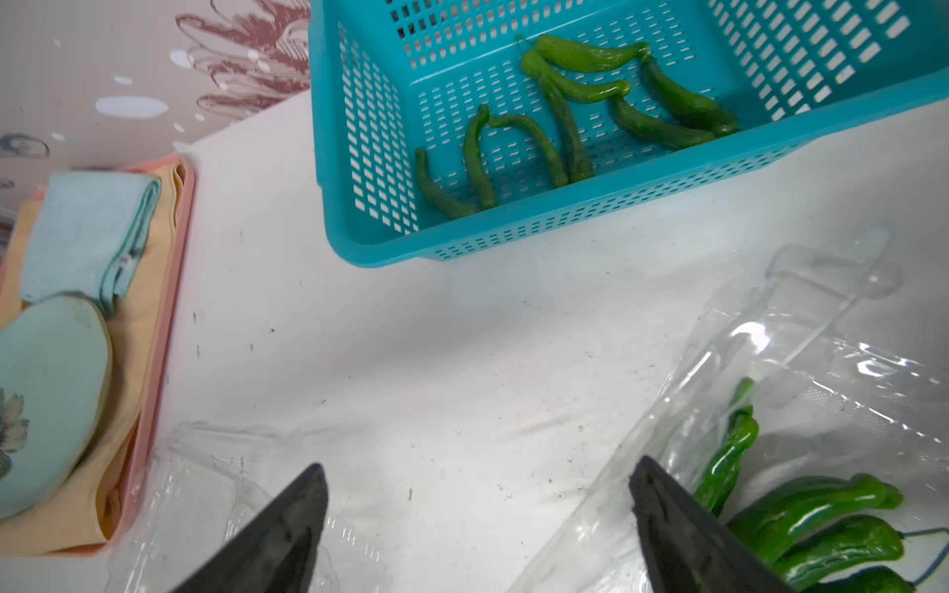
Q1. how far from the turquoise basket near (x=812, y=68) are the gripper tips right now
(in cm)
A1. 31.7 centimetres

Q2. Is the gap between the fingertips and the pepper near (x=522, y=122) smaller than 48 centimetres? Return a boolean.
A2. true

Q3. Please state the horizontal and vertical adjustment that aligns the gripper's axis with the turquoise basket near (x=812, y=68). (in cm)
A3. 22.4 centimetres right, 11.2 centimetres up

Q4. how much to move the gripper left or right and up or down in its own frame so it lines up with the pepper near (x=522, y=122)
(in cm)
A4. 4.3 centimetres right, 8.0 centimetres up

